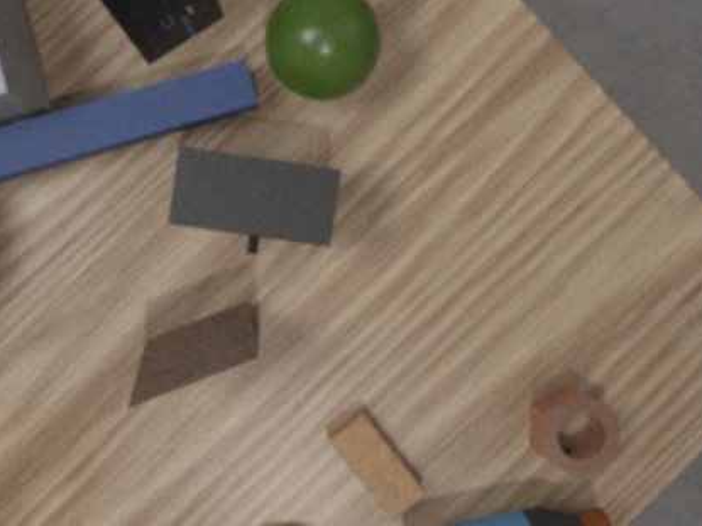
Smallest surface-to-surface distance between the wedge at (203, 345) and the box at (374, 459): 6.5 cm
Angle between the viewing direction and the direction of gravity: 7°
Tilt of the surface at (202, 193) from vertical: 90°
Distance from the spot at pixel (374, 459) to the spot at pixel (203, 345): 10.8 cm
